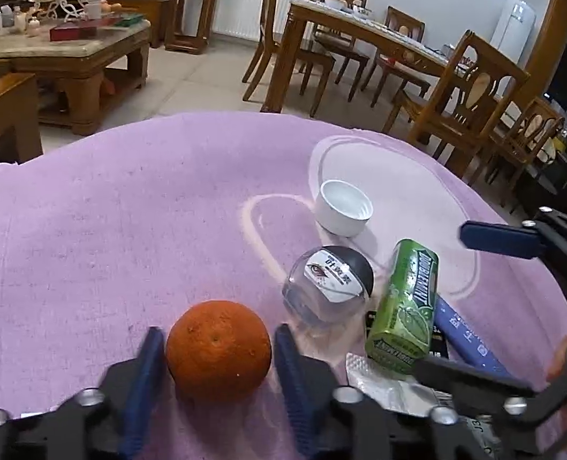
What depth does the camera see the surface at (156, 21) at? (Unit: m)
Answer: 2.628m
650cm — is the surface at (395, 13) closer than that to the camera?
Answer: yes
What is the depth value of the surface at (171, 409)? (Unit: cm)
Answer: 10.5cm
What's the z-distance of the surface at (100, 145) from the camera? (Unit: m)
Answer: 0.200m
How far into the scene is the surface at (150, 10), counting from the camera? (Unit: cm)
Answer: 254.2cm
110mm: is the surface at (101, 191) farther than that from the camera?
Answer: yes
